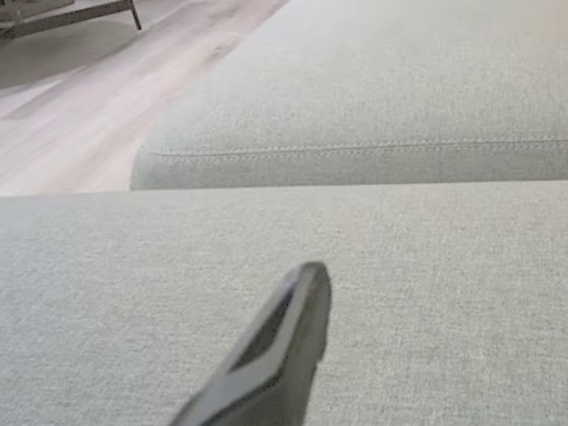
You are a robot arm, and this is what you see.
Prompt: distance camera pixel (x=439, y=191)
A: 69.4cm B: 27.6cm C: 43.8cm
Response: C

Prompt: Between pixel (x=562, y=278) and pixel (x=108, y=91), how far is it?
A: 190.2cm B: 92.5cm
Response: A

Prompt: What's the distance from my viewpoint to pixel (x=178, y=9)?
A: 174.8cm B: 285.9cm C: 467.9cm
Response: B

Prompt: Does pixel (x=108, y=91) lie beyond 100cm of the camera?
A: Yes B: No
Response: A

